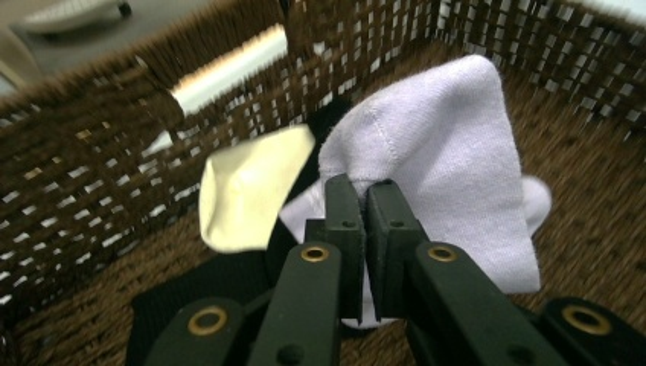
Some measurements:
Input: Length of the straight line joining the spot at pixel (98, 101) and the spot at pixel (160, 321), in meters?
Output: roughly 0.116 meters
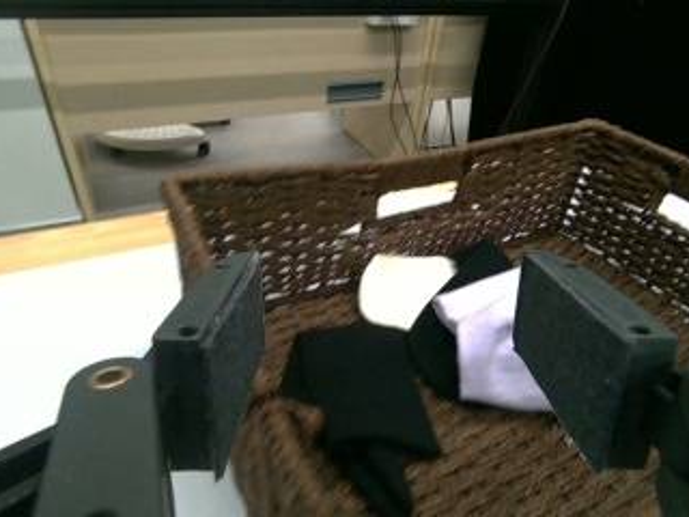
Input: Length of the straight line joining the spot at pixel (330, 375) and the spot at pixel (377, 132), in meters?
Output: roughly 1.828 meters
